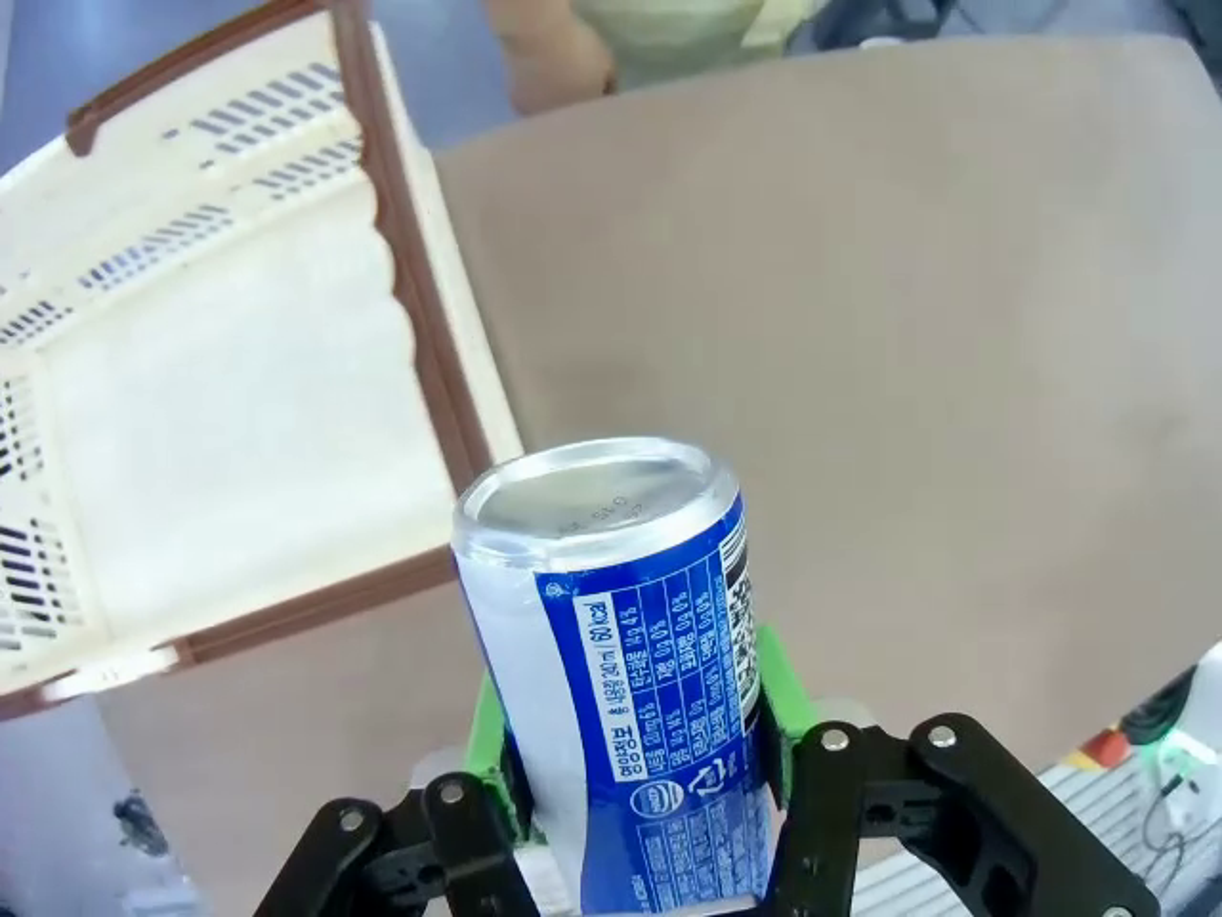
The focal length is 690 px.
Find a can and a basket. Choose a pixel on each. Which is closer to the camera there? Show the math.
Can: at (600, 553), depth ≈ 10.1 cm
Basket: at (256, 405), depth ≈ 40.2 cm
Comparison: 10.1 < 40.2
Answer: can
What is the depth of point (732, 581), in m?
0.111
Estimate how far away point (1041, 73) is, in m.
0.467
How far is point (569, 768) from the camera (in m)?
0.112
